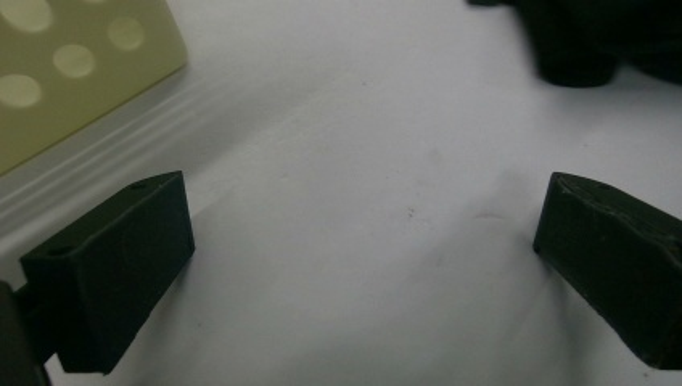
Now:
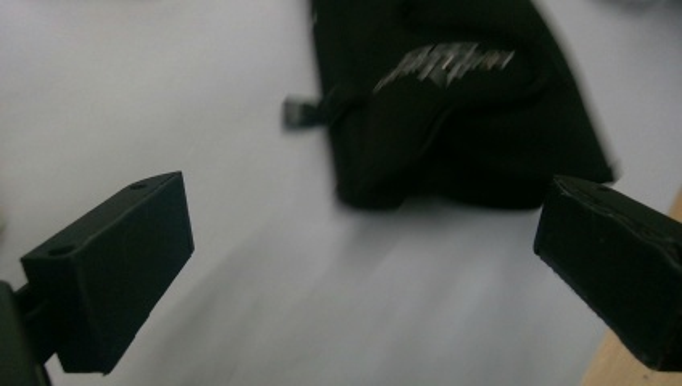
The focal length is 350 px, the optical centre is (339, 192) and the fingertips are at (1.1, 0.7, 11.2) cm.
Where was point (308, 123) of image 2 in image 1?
[490, 3]
